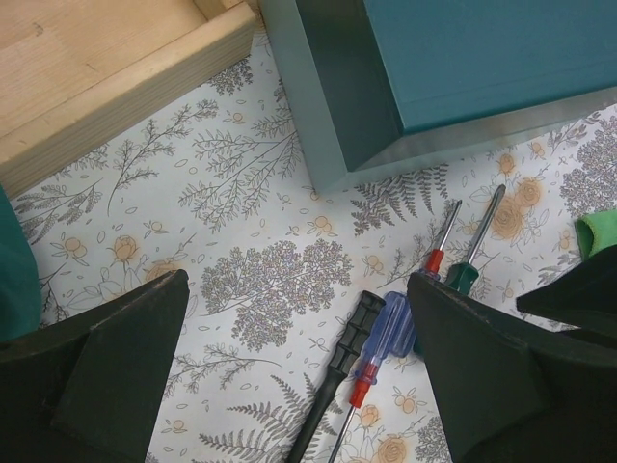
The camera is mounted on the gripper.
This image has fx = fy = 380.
Which is closer to the hand's fingertips, the black handle at (x=324, y=395) or the green screwdriver?
a: the green screwdriver b: the black handle
=> b
